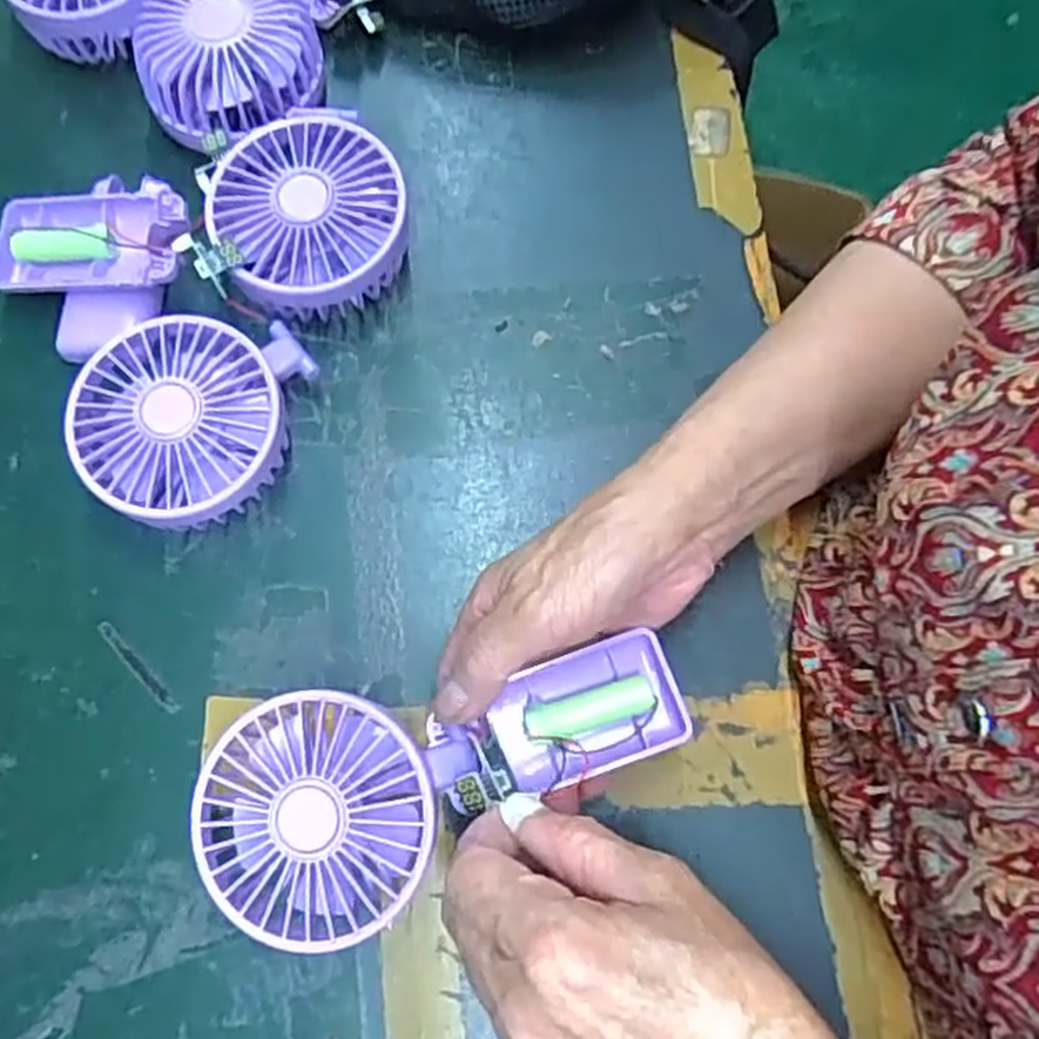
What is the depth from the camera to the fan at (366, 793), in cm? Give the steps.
Edge pixels: (212, 900), (647, 629)
True size parallel to the image plane ≈ 18.8 cm
Size in the image = √((647 - 212)² + (900 - 629)²) = 513 px
Focal length ≈ 870 px
Distance = focal length · true size / size in the image = 870 · 18.8 / 513 = 31.9 cm
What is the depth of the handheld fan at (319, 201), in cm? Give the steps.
Edge pixels: (305, 110), (305, 320)
True size parallel to the image plane ≈ 9.4 cm
Size in the image = 320 - 110 = 210 px
Distance = focal length · true size / size in the image = 870 · 9.4 / 210 = 38.9 cm
